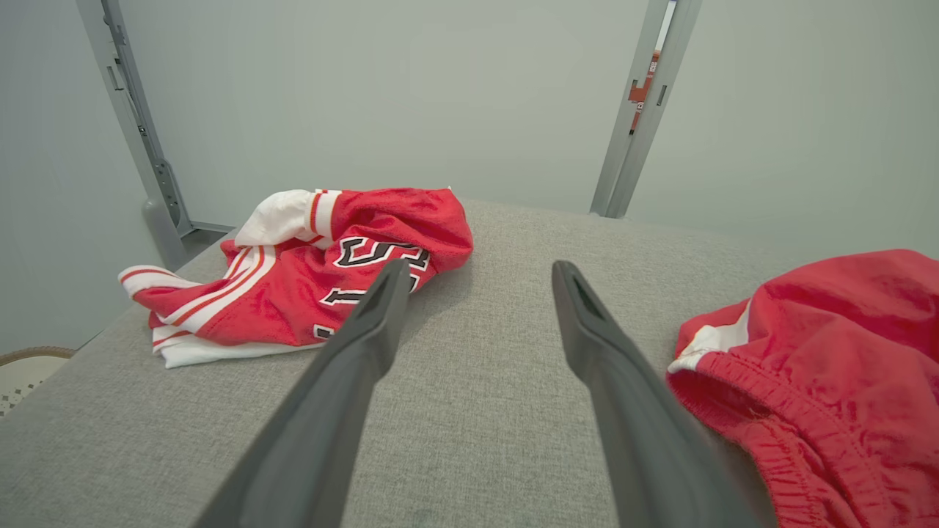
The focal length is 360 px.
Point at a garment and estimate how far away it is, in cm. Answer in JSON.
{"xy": [314, 243], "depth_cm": 25.3}
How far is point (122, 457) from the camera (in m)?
0.169
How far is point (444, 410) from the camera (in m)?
0.203
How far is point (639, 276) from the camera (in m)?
0.325
